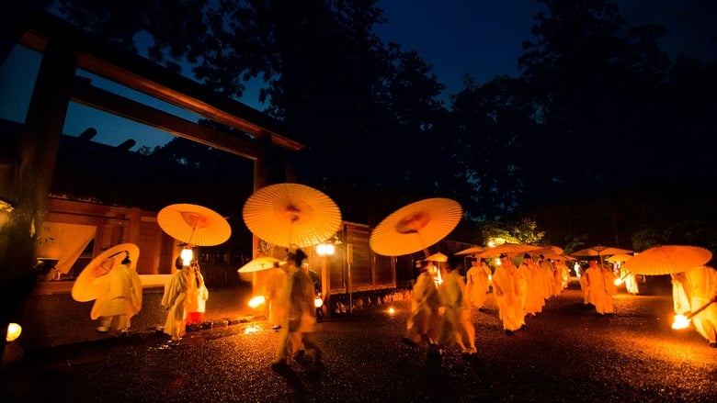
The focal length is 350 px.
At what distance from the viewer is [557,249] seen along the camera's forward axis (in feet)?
46.6

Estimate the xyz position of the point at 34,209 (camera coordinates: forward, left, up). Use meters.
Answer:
(5.48, 5.14, -0.13)

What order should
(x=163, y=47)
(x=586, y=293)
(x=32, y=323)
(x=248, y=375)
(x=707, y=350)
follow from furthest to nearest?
(x=163, y=47) > (x=586, y=293) > (x=32, y=323) > (x=707, y=350) > (x=248, y=375)

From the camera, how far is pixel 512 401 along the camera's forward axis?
13.1 ft

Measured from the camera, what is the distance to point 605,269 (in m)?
11.8

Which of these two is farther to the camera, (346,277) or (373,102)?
(373,102)

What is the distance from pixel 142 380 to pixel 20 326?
2309 millimetres

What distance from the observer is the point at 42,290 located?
11.3m

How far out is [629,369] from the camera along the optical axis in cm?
519

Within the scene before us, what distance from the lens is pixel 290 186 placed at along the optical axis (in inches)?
205

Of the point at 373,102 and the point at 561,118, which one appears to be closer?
the point at 373,102

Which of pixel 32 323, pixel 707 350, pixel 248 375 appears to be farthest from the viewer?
pixel 32 323

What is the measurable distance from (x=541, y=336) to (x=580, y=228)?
19.3m

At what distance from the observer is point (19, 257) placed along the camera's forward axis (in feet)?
17.2

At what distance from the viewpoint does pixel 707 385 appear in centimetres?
451

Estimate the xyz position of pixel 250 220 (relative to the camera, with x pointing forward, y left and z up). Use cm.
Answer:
(535, 167, -30)

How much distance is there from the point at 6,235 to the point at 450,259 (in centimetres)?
694

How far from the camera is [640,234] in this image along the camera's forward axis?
61.1 ft

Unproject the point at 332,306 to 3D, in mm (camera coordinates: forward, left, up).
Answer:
(11391, 863, -3453)

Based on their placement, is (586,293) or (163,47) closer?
(586,293)

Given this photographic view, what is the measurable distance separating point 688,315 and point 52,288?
1718 cm

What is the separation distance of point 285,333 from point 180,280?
3.14 m

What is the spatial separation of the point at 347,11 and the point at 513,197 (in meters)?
19.9
